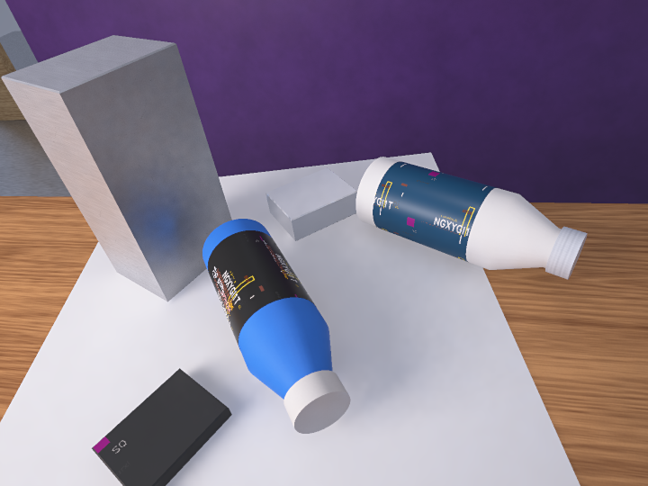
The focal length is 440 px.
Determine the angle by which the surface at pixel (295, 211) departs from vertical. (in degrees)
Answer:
about 90°
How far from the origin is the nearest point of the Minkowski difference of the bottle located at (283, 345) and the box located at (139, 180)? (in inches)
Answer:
about 0.7 inches
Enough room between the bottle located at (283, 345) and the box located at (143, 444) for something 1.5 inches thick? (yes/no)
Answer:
no
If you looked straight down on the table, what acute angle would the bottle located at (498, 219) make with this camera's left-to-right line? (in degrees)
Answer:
about 38°
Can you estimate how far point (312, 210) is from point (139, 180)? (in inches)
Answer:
about 5.0 inches
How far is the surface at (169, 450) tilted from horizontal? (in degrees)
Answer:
about 0°
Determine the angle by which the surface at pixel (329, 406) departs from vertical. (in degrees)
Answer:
about 0°
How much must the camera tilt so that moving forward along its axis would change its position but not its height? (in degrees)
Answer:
about 41°
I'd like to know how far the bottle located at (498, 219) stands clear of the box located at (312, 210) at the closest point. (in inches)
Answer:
about 0.6 inches
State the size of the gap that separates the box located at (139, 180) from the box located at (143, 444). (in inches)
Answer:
about 2.6 inches
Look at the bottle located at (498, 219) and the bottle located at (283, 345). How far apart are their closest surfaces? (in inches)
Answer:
about 2.6 inches
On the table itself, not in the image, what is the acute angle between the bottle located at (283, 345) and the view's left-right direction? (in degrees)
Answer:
about 64°
